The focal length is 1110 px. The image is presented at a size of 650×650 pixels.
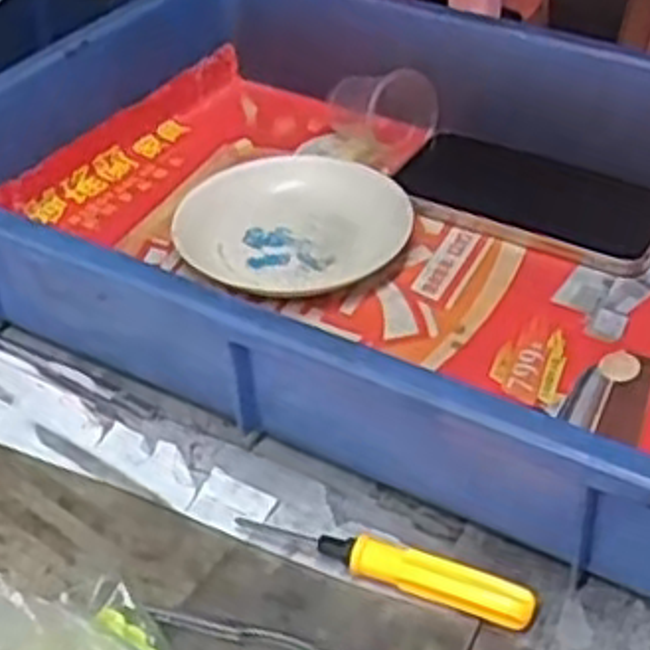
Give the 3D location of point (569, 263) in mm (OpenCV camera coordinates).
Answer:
(122, -31, 548)

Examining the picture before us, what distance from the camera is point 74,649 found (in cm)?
35.6

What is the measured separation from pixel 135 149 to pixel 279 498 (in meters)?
0.282

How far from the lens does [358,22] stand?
0.630 m

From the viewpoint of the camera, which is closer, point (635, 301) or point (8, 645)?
point (8, 645)

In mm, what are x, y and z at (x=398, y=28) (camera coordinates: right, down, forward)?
(41, -165, 619)

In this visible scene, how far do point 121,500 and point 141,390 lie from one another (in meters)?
0.065

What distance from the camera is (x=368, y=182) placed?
1.910 feet

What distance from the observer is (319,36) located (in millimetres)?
650

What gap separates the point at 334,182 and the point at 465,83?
0.332ft

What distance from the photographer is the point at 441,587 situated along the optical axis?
39.5 centimetres

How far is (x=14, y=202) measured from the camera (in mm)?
582

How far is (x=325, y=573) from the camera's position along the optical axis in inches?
16.18

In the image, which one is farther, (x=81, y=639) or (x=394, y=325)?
(x=394, y=325)

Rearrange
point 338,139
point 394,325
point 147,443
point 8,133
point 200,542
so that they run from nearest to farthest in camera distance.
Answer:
point 200,542 → point 147,443 → point 394,325 → point 8,133 → point 338,139

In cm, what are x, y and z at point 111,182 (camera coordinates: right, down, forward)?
(-11.8, -7.9, 62.1)

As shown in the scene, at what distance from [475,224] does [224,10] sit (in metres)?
0.215

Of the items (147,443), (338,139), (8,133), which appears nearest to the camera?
(147,443)

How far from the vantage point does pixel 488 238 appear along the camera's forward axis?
1.860ft

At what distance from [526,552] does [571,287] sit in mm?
161

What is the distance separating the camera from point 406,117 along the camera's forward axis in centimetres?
63.5

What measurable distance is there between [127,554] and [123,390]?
93 mm

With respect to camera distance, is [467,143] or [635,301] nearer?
[635,301]
